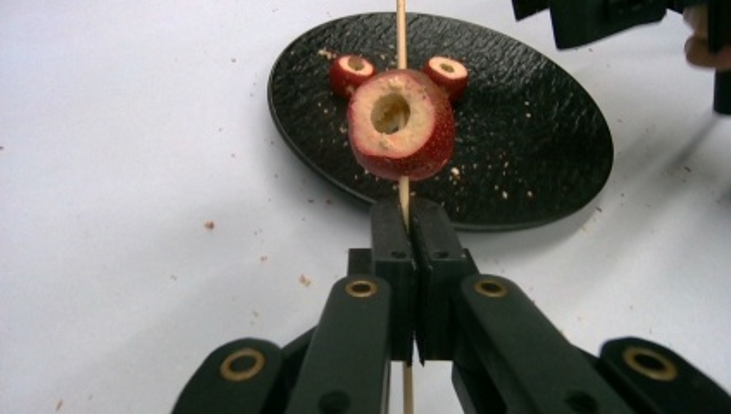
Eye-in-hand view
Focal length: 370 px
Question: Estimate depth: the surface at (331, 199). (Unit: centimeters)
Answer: 19.7 centimeters

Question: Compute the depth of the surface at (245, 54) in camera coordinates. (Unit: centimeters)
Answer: 27.2 centimeters

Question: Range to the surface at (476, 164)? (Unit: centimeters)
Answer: 21.2 centimeters

